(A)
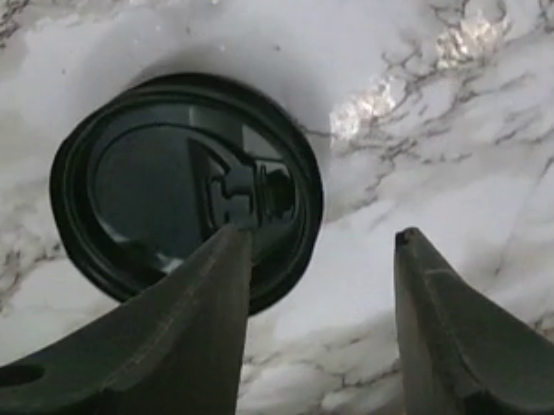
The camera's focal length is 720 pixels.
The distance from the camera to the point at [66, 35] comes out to 0.263 metres.
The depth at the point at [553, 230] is 0.281 metres.
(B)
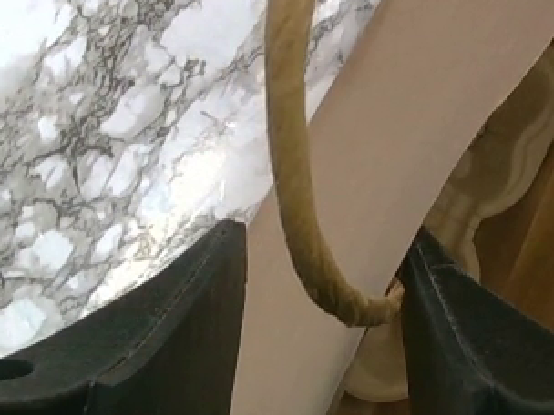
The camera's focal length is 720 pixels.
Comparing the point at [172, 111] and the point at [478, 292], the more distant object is the point at [172, 111].
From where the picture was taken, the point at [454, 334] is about 0.087 metres away.
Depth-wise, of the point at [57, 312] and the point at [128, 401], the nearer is the point at [128, 401].
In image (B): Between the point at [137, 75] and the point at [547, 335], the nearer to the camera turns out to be the point at [547, 335].
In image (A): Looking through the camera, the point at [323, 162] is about 0.277 metres away.
